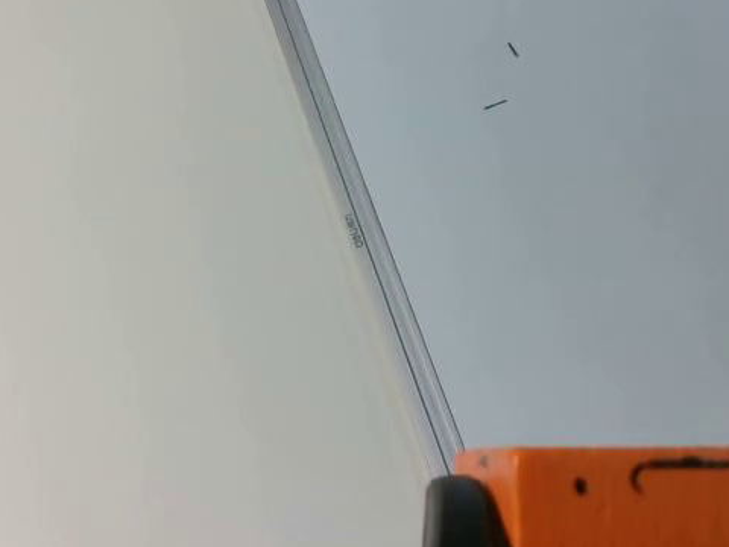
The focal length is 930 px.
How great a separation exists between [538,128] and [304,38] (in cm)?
15.0

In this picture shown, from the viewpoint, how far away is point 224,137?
0.525m

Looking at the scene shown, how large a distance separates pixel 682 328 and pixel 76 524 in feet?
0.954

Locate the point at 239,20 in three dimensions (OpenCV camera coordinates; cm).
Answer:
(-7.7, -15.5, 57.2)

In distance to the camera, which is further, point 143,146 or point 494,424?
point 143,146

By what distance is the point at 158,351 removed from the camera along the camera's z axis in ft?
1.498

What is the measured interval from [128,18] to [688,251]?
35.8cm

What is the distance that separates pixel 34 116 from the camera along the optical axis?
541 mm

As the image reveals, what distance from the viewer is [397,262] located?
1.537 ft

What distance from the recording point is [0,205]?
1.668ft

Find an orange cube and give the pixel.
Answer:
[652,537]

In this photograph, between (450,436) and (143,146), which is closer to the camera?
(450,436)

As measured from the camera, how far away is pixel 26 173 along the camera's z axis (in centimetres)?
51.9

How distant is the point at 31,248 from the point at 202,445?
152 millimetres

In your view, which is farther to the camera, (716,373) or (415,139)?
(415,139)

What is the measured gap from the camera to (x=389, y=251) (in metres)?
0.474

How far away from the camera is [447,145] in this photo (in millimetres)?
504

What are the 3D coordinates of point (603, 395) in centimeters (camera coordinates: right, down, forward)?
(10.8, 5.5, 42.6)
